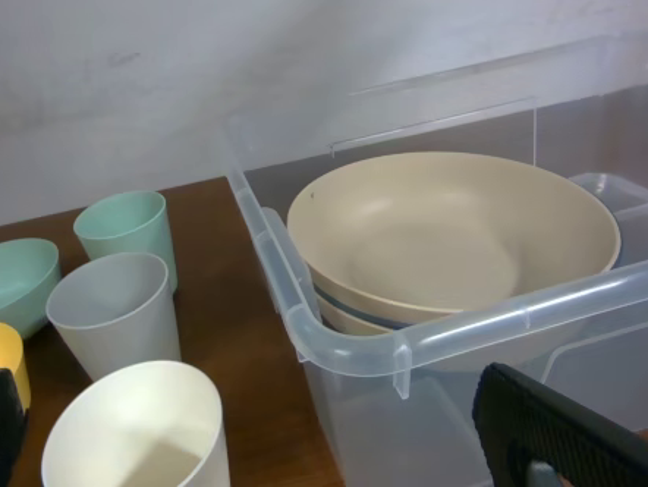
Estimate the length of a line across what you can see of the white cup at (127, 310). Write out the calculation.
Actual span: about 6.9 cm
Opposite edges: (58, 328), (172, 300)
Span in the image = sqrt((172 - 58)^2 + (328 - 300)^2) = 117 px
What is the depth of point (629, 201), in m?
0.423
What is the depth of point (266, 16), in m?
0.557
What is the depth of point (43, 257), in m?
0.448
